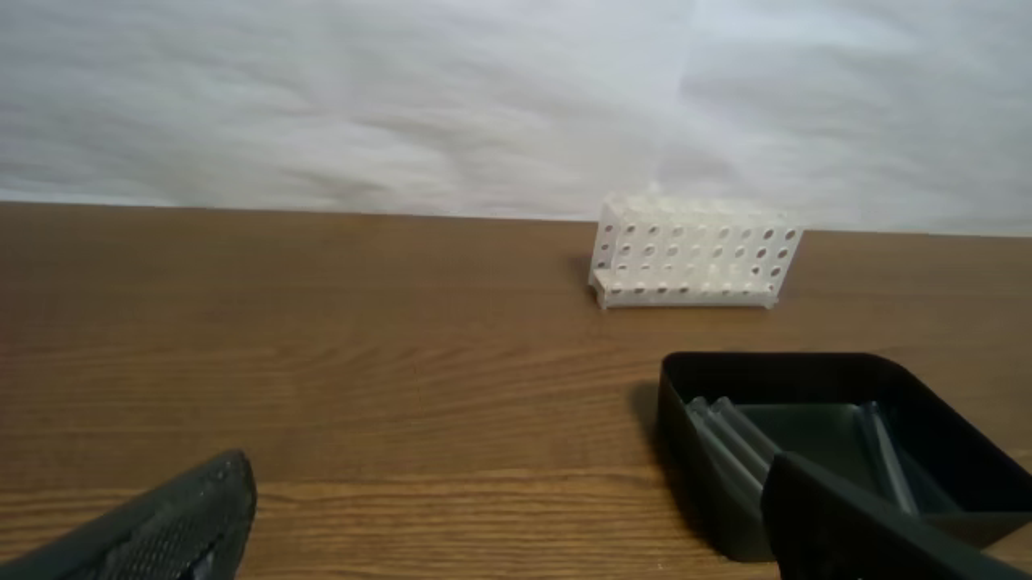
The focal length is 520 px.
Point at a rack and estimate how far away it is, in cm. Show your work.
Location: (694, 253)
Edge pixels: (594, 251), (795, 251)
Apparent size = 795 - 594 = 201 px
Actual size ~ 19.0 cm
Distance from the camera = focal length * actual size / apparent size = 520 * 19.0 / 201 = 49.2 cm
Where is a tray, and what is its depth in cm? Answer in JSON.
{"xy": [790, 363], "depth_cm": 36.7}
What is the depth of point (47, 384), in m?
0.339
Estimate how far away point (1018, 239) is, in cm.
75.2
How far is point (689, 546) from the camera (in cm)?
28.0
